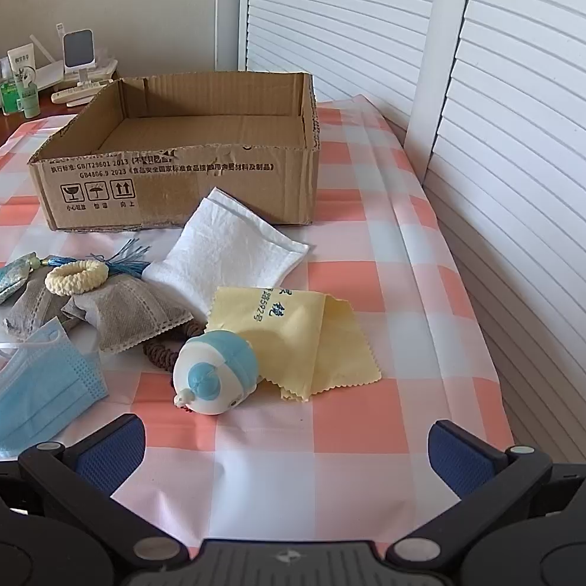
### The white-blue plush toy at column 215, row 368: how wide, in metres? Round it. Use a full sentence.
Side to side, the width of the white-blue plush toy at column 215, row 368 is about 0.05 metres.

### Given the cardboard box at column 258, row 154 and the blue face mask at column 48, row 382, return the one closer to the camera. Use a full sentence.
Out of the cardboard box at column 258, row 154 and the blue face mask at column 48, row 382, closest to the camera is the blue face mask.

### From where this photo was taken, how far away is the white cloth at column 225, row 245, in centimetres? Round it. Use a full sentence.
The range from the camera to the white cloth at column 225, row 245 is 34 centimetres.

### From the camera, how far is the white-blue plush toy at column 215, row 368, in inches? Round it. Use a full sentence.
The depth of the white-blue plush toy at column 215, row 368 is 9 inches.

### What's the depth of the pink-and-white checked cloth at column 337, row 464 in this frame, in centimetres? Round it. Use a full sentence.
Measured from the camera, the pink-and-white checked cloth at column 337, row 464 is 24 centimetres away.

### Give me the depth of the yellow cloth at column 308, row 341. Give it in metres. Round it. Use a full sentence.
The camera sees the yellow cloth at column 308, row 341 at a depth of 0.27 metres.

